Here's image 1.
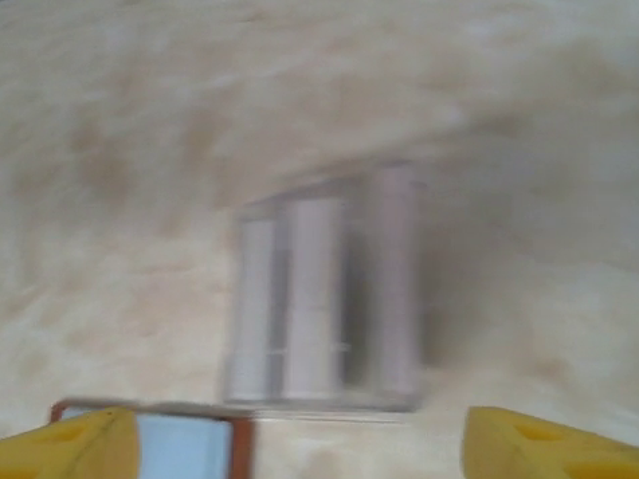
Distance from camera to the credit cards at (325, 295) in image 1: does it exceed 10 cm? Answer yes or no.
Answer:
yes
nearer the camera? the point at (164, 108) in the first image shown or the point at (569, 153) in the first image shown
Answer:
the point at (569, 153) in the first image shown
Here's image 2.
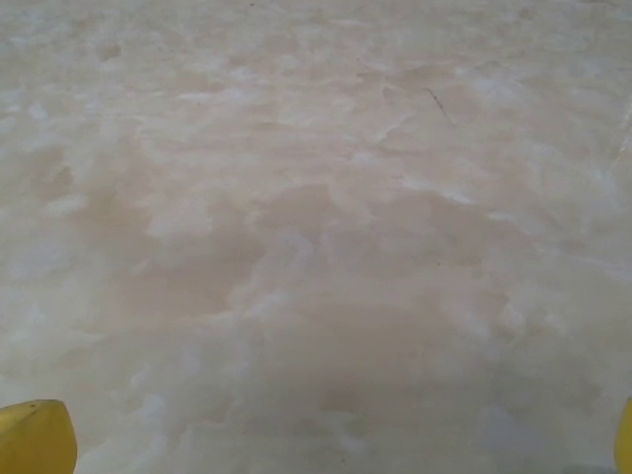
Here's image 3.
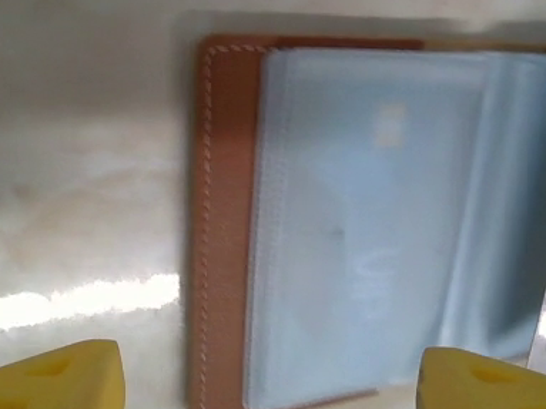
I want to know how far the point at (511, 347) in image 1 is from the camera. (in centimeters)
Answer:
24.3 cm
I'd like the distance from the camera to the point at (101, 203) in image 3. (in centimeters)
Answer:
12.6 cm
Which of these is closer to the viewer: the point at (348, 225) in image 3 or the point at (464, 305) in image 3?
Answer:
the point at (348, 225) in image 3
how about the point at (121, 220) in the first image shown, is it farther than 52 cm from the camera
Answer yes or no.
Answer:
no
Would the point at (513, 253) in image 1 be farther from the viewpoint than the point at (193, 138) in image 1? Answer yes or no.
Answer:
no
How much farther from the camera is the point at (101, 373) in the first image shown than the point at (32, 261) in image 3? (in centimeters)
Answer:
22.1 cm
